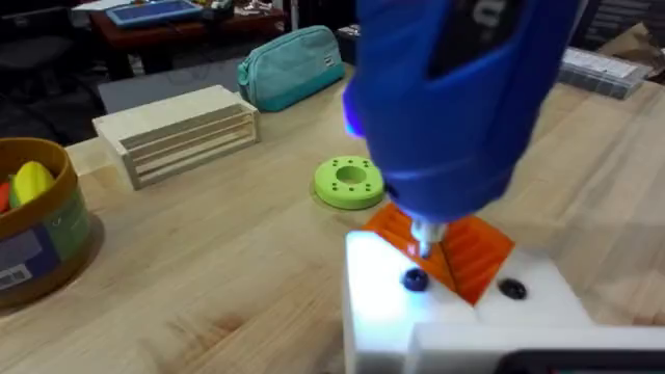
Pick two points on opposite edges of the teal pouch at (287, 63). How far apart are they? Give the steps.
True size ≈ 10.7 cm
Edges: (275, 38), (304, 98)
Apparent size = √((304 - 275)² + (98 - 38)²) = 67 px
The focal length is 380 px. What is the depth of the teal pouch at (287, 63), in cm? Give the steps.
Distance = focal length · true size / apparent size = 380 · 10.7 / 67 = 60.7 cm
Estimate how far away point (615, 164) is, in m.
0.53
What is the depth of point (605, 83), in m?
0.70
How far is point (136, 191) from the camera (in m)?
0.46
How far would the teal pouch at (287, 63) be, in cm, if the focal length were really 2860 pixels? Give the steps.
Distance = focal length · true size / apparent size = 2860 · 10.7 / 67 = 456.7 cm
